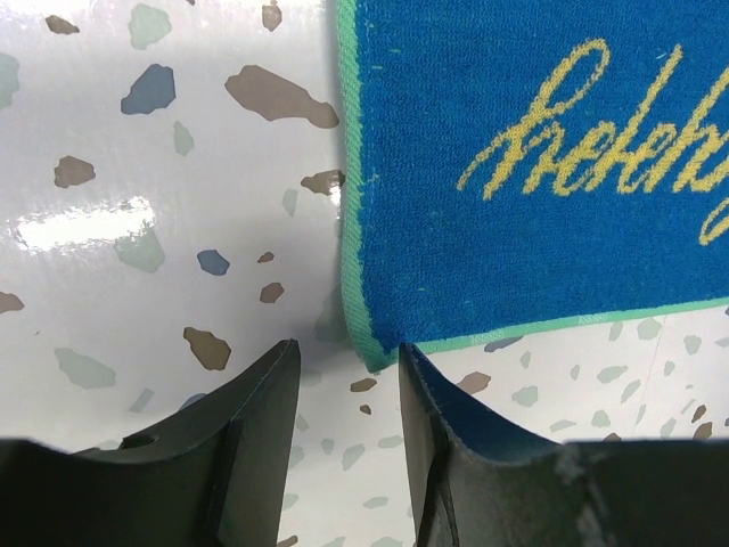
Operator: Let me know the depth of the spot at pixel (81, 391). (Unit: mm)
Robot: 140 mm
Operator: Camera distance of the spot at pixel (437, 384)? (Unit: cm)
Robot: 10.3 cm
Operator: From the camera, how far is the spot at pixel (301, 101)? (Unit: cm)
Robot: 12.4 cm
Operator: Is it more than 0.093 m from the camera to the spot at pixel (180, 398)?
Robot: yep
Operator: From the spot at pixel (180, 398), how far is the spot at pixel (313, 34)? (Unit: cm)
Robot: 12.2 cm
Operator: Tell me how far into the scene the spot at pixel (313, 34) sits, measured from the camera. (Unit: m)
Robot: 0.118 m
